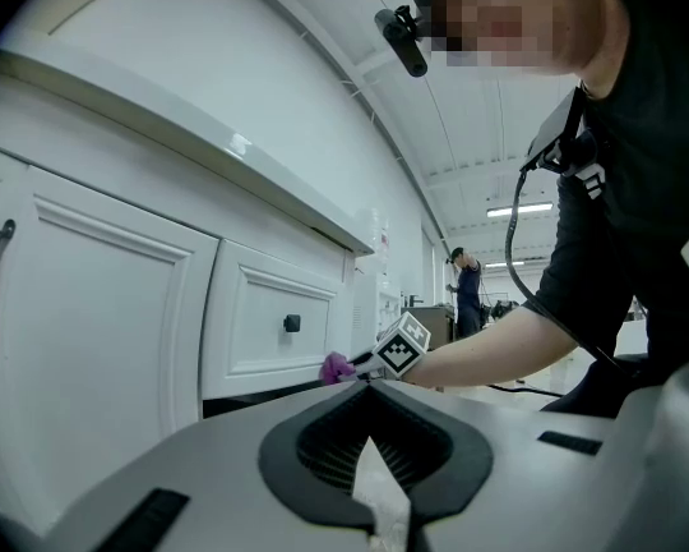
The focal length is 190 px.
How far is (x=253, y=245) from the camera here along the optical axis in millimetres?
306

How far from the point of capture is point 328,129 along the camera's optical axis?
1.304 metres

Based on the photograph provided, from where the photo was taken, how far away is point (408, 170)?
2652mm

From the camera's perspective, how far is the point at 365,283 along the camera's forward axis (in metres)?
1.055

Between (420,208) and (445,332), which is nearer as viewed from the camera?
(445,332)

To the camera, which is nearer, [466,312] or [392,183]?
[466,312]

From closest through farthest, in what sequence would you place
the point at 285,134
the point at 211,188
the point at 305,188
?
the point at 211,188
the point at 305,188
the point at 285,134

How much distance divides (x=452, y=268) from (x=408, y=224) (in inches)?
132.84

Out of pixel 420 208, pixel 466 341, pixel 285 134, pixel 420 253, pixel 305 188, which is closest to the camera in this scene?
pixel 466 341

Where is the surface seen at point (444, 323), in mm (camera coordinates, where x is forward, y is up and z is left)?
(1453, -402, -842)

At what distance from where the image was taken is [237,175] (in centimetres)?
26.7

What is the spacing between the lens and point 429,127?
1.988 meters

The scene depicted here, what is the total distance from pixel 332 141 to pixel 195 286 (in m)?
1.528

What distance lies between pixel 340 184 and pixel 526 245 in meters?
5.582

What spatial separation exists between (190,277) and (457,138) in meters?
3.086

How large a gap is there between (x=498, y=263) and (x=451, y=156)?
3.903m

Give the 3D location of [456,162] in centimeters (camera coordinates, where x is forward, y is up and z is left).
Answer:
(241.4, 175.6, -164.1)

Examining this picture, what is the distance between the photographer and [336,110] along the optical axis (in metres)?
1.399

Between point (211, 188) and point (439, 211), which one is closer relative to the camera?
point (211, 188)

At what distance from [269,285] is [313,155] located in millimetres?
1168

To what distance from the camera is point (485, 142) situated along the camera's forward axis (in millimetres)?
1931

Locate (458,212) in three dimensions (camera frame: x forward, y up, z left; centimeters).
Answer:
(352.3, 136.6, -235.4)

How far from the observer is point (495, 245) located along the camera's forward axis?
4.267 m
